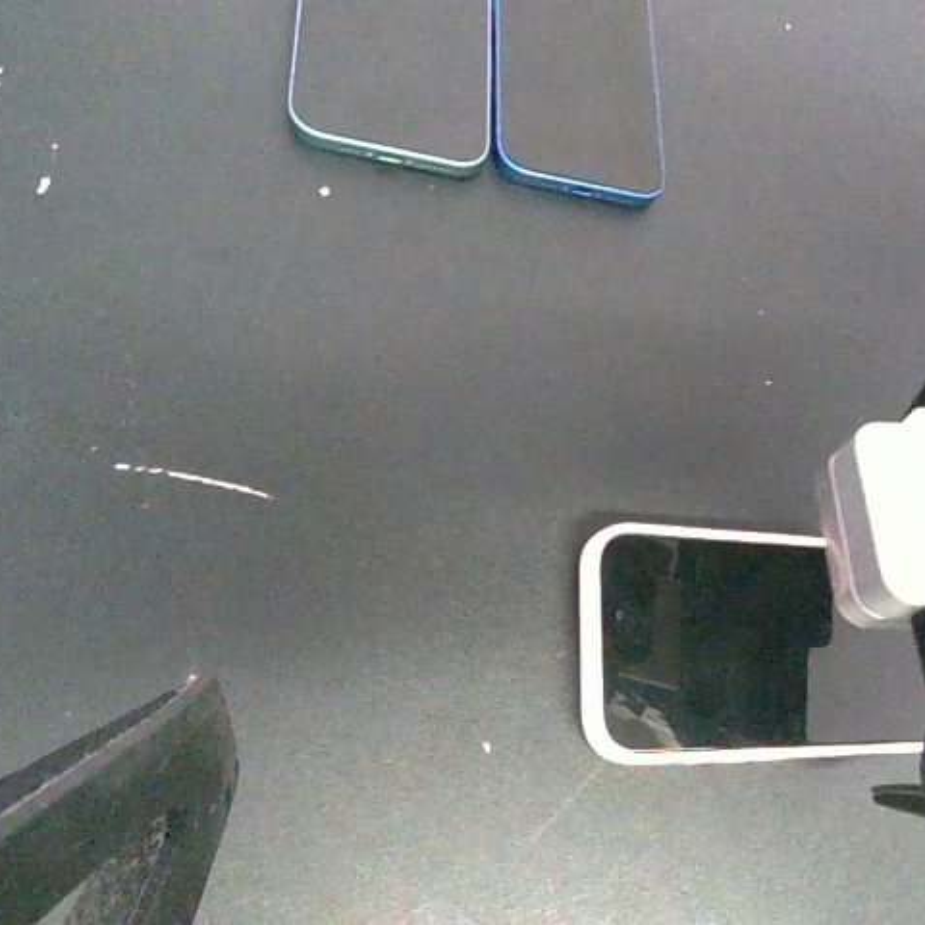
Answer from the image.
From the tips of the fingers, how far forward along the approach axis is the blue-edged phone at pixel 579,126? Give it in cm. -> Moving straight along its axis, the tool tip reaches the level of the blue-edged phone at pixel 579,126 after 26 centimeters.
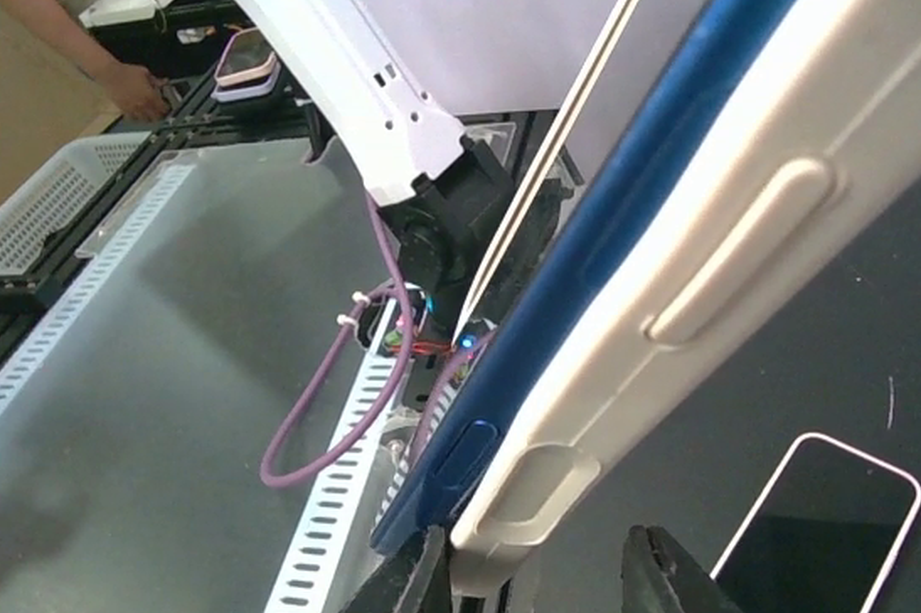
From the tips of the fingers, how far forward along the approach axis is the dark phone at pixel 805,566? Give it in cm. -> Moving straight along its axis, the tool tip reaches the level of the dark phone at pixel 805,566 after 20 centimeters.
